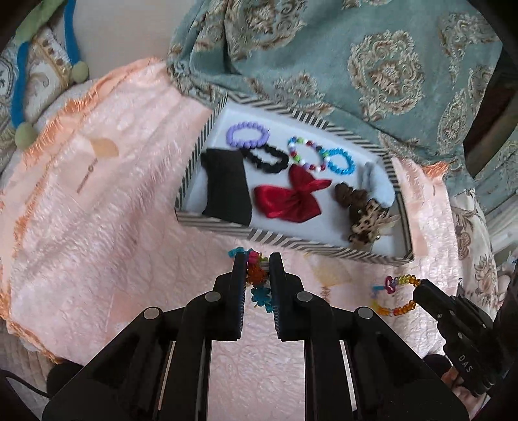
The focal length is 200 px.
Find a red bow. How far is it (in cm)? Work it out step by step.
Position in the image: (287, 201)
Edges: (262, 185), (318, 204)
Size in pixels = sqrt((318 - 262)^2 + (204 - 185)^2) = 59 px
Real size ≈ 7.0 cm
Distance = focal length * real size / size in pixels = 200 * 7.0 / 59 = 23.7 cm
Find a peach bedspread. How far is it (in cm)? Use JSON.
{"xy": [96, 210], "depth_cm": 16.1}
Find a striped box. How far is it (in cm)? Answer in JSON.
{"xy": [291, 241], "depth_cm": 20.2}
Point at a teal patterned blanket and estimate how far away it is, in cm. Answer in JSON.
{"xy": [356, 65], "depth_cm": 29.7}
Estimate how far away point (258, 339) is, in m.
0.171
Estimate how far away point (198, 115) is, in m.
0.294
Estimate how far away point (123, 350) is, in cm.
4.5
